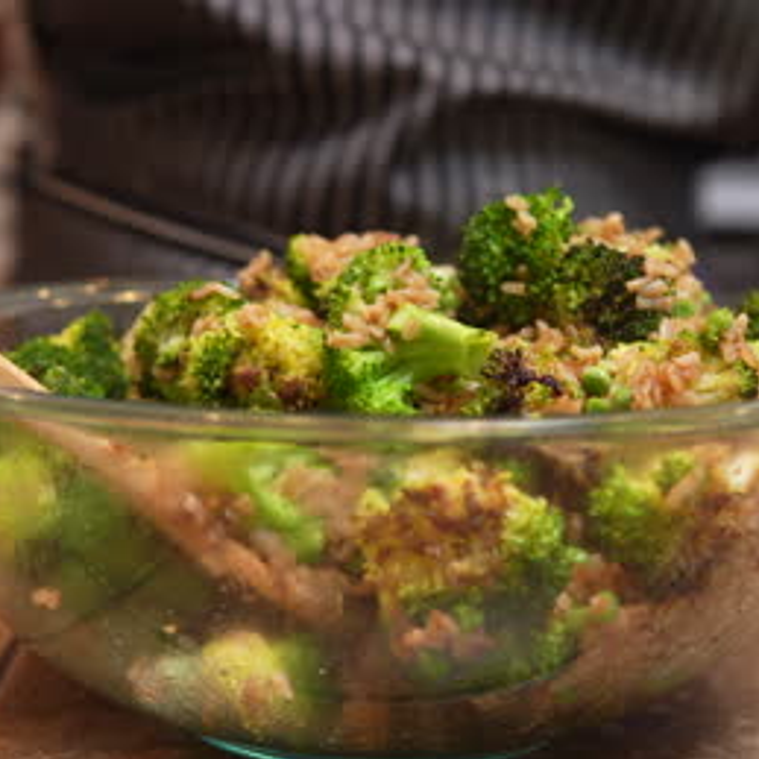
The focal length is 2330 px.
**Question:** How far apart, point to point, are the steamed broccoli at <464, 569> and the green broccoli stem at <438, 344>, in centimetres?
**Answer:** About 7.9 cm

**Question:** How wide do my fingers need to spread to hold the steamed broccoli at <464, 569>, in centimetres?
**Answer:** About 5.1 cm

